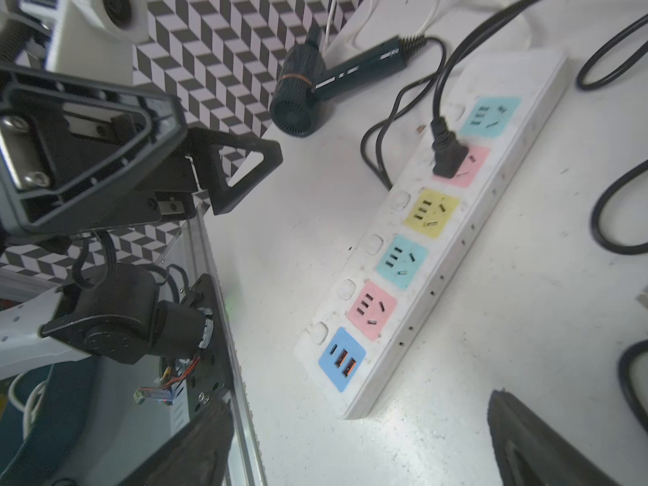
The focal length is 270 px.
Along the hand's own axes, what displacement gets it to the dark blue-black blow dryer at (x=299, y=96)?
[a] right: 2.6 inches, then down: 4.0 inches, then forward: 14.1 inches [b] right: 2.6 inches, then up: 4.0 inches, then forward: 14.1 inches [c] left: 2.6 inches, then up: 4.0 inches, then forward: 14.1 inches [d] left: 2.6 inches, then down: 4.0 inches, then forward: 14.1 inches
c
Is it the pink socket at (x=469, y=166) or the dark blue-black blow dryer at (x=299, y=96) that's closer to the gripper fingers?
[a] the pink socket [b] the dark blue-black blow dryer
a
